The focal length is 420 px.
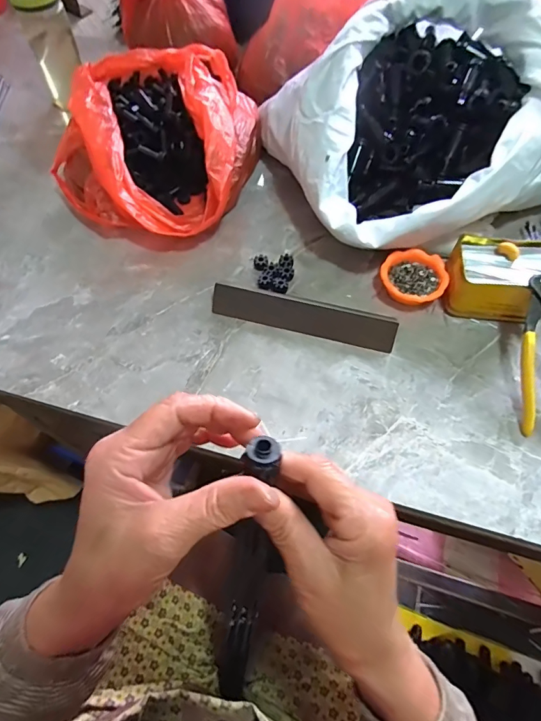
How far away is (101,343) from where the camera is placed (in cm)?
49.3

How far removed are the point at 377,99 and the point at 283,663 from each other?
699 millimetres

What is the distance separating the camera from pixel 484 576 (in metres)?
1.093

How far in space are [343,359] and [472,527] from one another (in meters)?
0.207

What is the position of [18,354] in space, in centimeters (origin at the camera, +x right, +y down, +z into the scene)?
(-29.7, -0.7, 48.5)

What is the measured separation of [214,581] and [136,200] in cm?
49.9

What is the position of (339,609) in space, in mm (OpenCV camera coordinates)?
(36, 129, 217)

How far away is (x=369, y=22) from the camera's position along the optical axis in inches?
20.69

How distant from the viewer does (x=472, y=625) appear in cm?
104.2

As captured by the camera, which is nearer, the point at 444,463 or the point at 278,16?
the point at 444,463

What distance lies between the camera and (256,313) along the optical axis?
50.5cm

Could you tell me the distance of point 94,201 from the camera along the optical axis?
1.814 ft

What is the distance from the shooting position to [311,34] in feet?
2.198

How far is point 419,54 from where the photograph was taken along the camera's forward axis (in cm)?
53.8

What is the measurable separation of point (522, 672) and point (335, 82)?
1248 mm

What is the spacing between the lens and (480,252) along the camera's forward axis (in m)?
0.497

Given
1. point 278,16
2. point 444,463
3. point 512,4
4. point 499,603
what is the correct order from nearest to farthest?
1. point 444,463
2. point 512,4
3. point 278,16
4. point 499,603

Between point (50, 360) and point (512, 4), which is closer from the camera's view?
point (50, 360)

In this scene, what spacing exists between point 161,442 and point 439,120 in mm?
529

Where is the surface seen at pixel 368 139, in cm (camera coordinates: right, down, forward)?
(13.1, -29.6, 56.9)

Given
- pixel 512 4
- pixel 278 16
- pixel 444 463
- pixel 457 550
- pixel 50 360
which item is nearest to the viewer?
pixel 444 463

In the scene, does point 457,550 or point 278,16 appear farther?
point 457,550

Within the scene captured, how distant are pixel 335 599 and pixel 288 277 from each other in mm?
388
